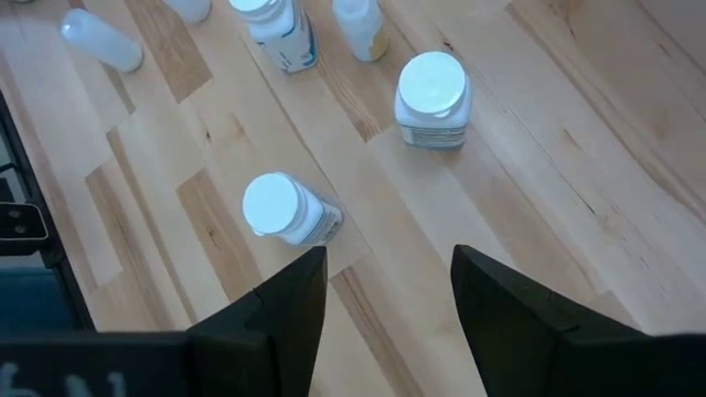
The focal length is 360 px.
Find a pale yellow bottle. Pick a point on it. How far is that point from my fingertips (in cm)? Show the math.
Where the fingertips would meet: at (393, 262), depth ≈ 10.9 cm
Pale yellow bottle: at (364, 15), depth ≈ 25.6 cm
Ahead = object depth - fingertip depth = 25.6 - 10.9 = 14.7 cm
Right of the fingertips ≈ -0.6 cm
Down from the fingertips ≈ -15.2 cm
Distance = sqrt(ahead^2 + right^2 + down^2) = sqrt(14.7^2 + (-0.6)^2 + (-15.2)^2) = 21.2 cm
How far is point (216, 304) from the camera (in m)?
0.321
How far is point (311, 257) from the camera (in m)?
0.095
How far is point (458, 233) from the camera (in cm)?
27.9
